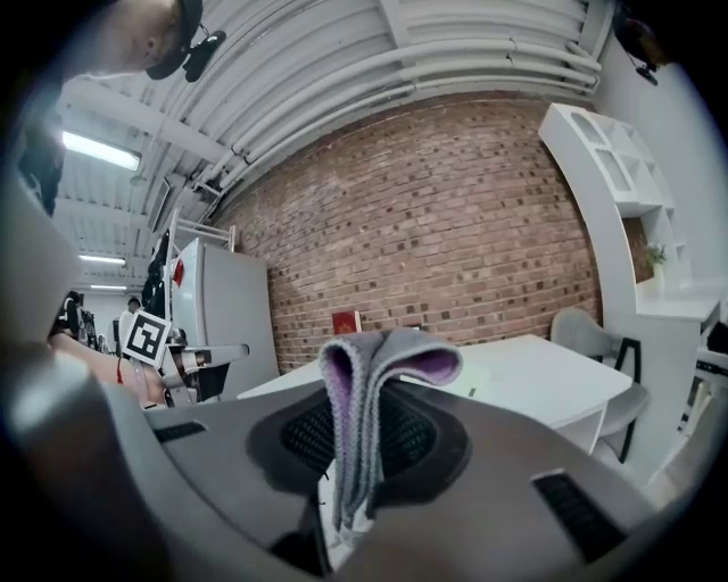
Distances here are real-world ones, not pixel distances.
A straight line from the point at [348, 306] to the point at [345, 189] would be 80cm long.
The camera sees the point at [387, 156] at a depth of 98cm.
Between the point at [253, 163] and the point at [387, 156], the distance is 129cm.
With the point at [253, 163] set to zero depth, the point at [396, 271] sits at -29cm.
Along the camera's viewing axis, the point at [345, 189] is 108cm out.
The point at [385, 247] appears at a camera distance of 97cm.
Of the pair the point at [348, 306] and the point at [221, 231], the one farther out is the point at [221, 231].
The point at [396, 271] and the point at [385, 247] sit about 16cm from each other.
